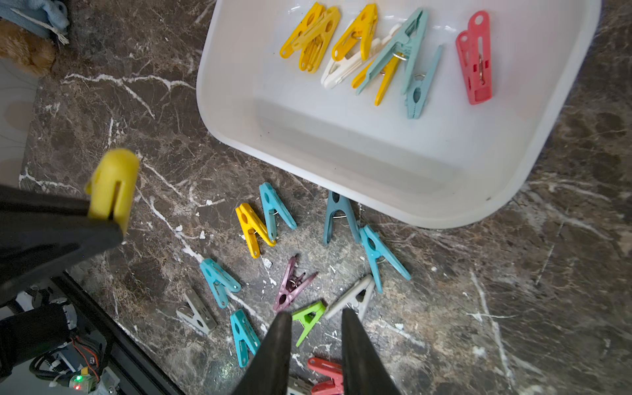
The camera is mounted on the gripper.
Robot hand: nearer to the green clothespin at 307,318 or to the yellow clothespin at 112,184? the yellow clothespin
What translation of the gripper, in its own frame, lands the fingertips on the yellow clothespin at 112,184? left by 3.7 in / up by 1.9 in / forward by 1.1 in
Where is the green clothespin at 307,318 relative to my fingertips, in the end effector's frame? left by 0.3 in / down by 4.5 in / forward by 3.4 in
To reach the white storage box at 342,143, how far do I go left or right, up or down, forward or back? right by 1.0 in / up by 1.4 in / forward by 5.9 in
